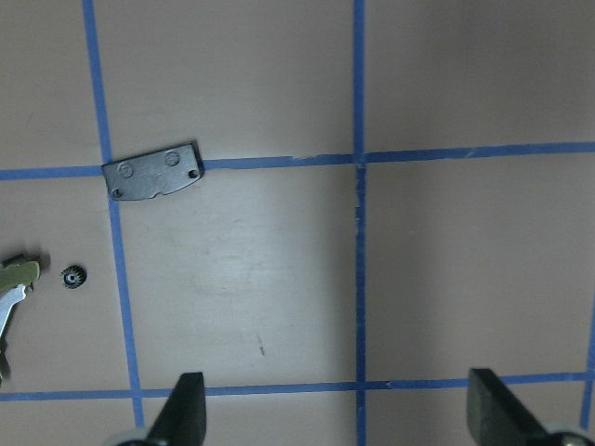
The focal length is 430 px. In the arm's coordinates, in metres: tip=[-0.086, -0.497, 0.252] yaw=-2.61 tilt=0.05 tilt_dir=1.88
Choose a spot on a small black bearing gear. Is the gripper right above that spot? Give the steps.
Small black bearing gear: pixel (72, 276)
Going straight down, the gripper lands at: (317, 238)
Offset right in the picture: about -0.245 m
Offset up in the picture: about -0.034 m
Picture right, in the arm's axes = (cos(yaw), sin(yaw)) = (cos(-2.61), sin(-2.61)) = (-0.862, -0.507)
Picture up, in the arm's axes = (-sin(yaw), cos(yaw)) = (0.507, -0.862)
Move = offset right * picture right + offset up * picture up = -0.245 * (-0.862, -0.507) + (-0.034) * (0.507, -0.862) = (0.194, 0.154) m
Target = tip + move = (-0.086, -0.497) + (0.194, 0.154) = (0.108, -0.343) m
Length of the move = sqrt(0.194^2 + 0.154^2) = 0.248 m
Lined up (within 0.02 m)? 0.248 >= 0.02, so no
